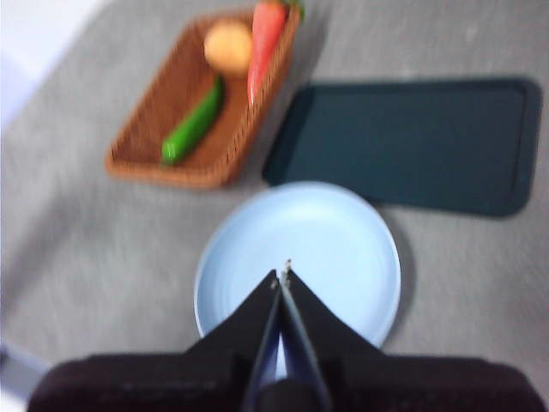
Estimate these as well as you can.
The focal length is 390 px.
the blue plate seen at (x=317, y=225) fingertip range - 28.0 cm
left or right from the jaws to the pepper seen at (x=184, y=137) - Left
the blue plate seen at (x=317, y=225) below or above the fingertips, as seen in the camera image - Above
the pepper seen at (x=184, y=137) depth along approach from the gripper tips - 38.2 cm
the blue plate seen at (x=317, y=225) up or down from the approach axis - Down
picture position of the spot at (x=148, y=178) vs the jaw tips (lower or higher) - Higher
